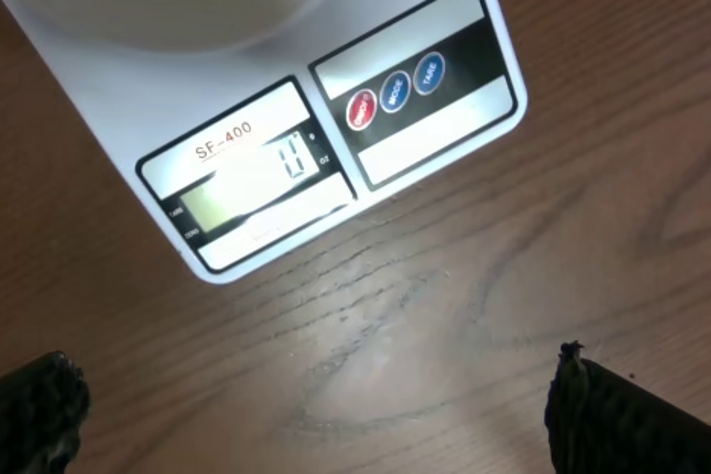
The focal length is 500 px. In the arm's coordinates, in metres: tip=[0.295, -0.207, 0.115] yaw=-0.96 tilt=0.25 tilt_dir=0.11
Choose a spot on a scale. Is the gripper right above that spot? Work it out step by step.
Scale: pixel (265, 135)
Spot straight below the gripper: (285, 234)
Gap right in the picture ≈ -0.008 m
Gap up in the picture ≈ 0.040 m
Picture right, in the arm's axes = (cos(yaw), sin(yaw)) = (cos(-0.96), sin(-0.96)) = (0.574, -0.819)
Picture up, in the arm's axes = (-sin(yaw), cos(yaw)) = (0.819, 0.574)
Move = gap right * picture right + gap up * picture up = -0.008 * (0.574, -0.819) + 0.040 * (0.819, 0.574) = (0.028, 0.030) m
Goal = tip + move = (0.295, -0.207) + (0.028, 0.030) = (0.323, -0.177) m
Length of the move = sqrt(0.028^2 + 0.030^2) = 0.041 m
Lined up (within 0.02 m)? 0.041 >= 0.02, so no
